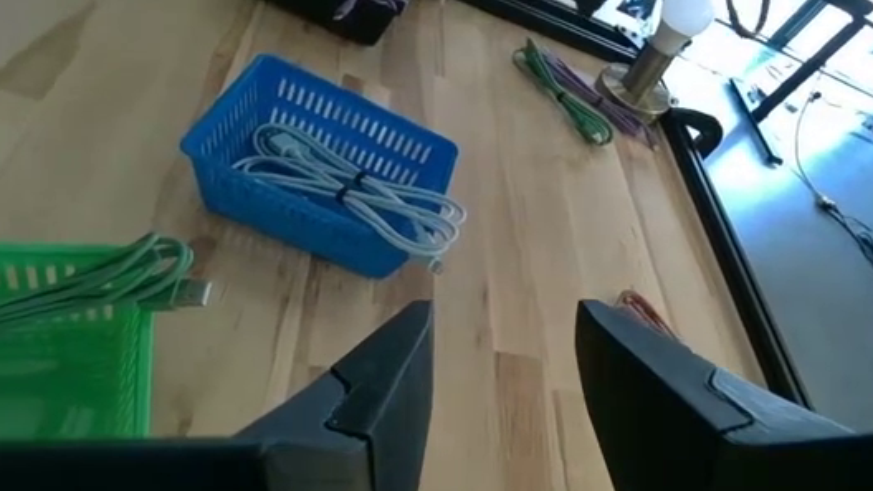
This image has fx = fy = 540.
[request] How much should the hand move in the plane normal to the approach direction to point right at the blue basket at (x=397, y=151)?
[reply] Move 6.0 cm left and 3.1 cm down.
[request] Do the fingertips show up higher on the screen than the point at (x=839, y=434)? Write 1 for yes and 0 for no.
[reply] 1.
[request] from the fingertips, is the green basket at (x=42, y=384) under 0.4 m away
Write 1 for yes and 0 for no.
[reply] 1
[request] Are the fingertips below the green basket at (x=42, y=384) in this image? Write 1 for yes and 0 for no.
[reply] 0.
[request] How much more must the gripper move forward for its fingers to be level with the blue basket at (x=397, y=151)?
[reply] 30.5 cm in the pointing direction.
